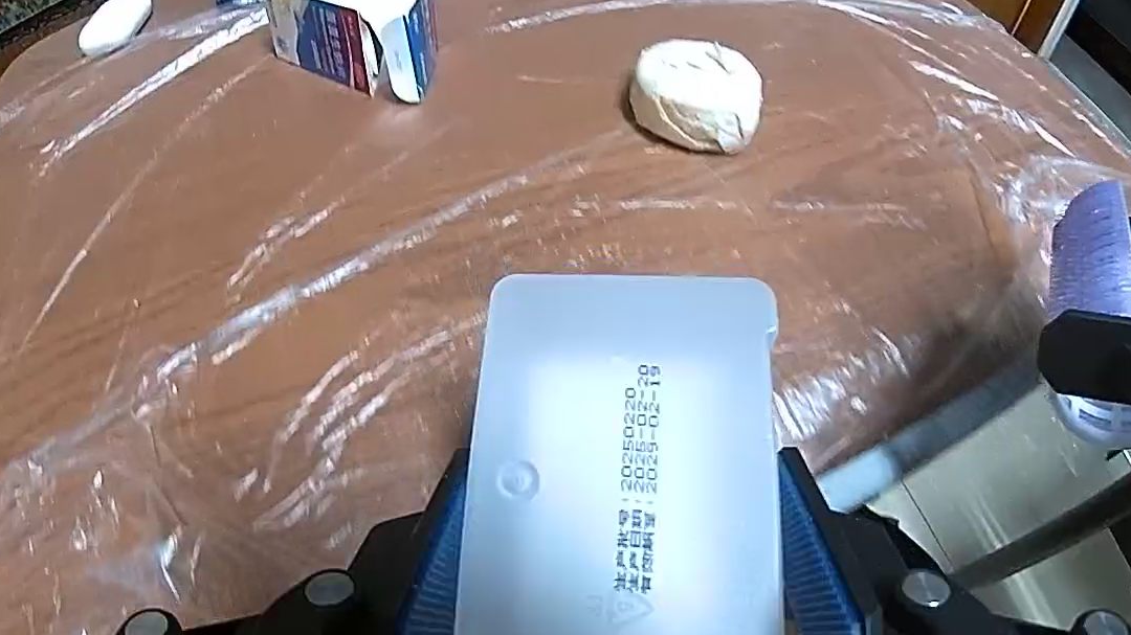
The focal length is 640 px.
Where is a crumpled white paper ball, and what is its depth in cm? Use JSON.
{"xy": [699, 97], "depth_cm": 23.6}
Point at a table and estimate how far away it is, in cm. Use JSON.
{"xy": [212, 280], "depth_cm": 19.4}
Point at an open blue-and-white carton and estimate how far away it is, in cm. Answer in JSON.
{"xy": [353, 24], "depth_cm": 22.9}
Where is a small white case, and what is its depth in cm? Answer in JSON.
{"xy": [115, 24], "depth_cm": 27.1}
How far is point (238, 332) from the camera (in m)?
0.184
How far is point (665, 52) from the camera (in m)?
0.252
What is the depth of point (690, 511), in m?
0.098
